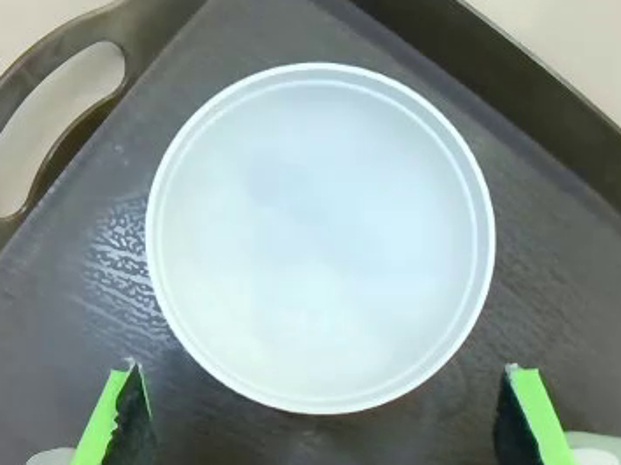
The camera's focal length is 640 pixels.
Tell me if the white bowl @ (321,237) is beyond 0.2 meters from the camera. yes
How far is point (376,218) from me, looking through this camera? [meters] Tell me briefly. The camera is separated from point (376,218) by 0.250 meters.
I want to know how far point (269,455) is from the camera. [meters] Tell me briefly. The range from the camera to point (269,455) is 0.242 meters.
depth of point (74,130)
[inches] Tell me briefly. Point (74,130) sits 9.8 inches from the camera.
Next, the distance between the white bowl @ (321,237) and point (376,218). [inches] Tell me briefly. The real-world distance between the white bowl @ (321,237) and point (376,218) is approximately 0.9 inches.
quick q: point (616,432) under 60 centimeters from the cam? yes
